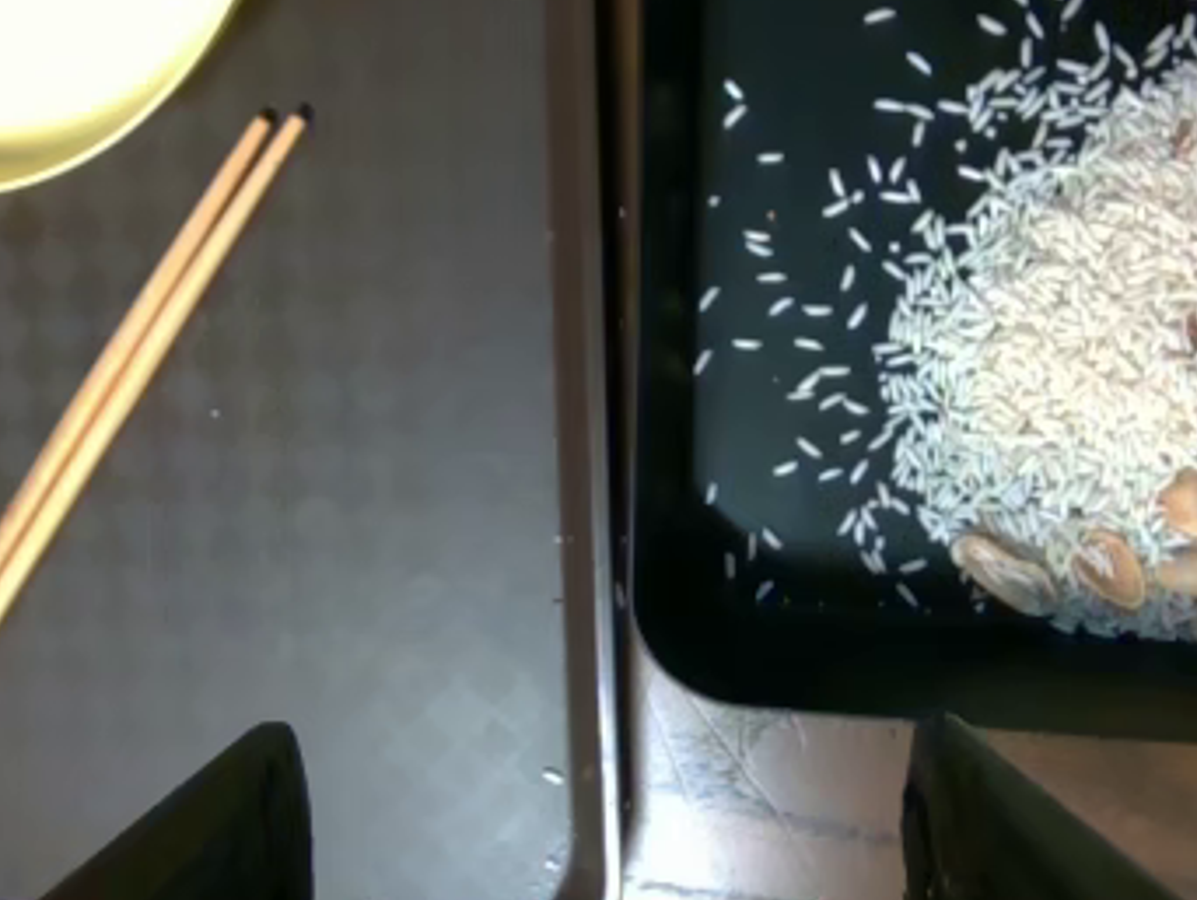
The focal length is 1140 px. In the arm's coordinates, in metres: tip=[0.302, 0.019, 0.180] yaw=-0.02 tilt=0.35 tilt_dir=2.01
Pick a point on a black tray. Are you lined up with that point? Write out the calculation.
Black tray: pixel (327, 569)
Going straight down, the gripper lands at: (712, 455)
Offset right in the image ≈ -0.101 m
Offset up in the image ≈ -0.035 m
Image right, in the arm's axes = (cos(yaw), sin(yaw)) = (cos(-0.02), sin(-0.02)) = (1.000, -0.020)
Image up, in the arm's axes = (-sin(yaw), cos(yaw)) = (0.020, 1.000)
Move = offset right * image right + offset up * image up = -0.101 * (1.000, -0.020) + (-0.035) * (0.020, 1.000) = (-0.102, -0.033) m
Target = tip + move = (0.302, 0.019) + (-0.102, -0.033) = (0.200, -0.014) m
Distance to move = sqrt((-0.102)^2 + (-0.033)^2) = 0.107 m
Lined up (within 0.02 m)? 0.107 >= 0.02, so no
